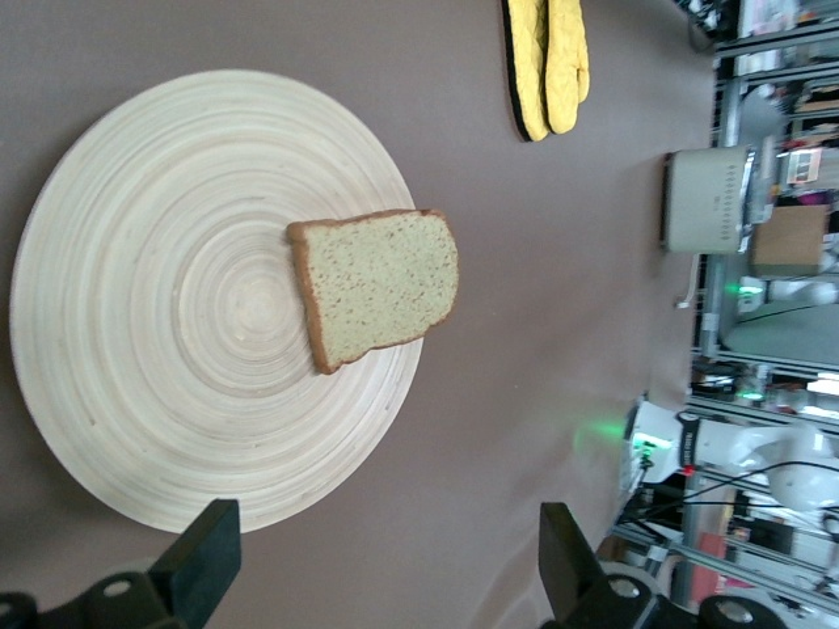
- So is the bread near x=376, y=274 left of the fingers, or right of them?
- Easy: left.
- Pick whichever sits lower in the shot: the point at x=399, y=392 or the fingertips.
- The fingertips are lower in the shot.
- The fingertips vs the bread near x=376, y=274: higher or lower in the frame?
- In the frame, the fingertips appear lower than the bread near x=376, y=274.
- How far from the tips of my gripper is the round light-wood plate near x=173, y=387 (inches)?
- 8.3 inches, roughly.
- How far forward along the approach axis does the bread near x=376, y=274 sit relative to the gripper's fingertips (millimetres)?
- About 247 millimetres, forward only.
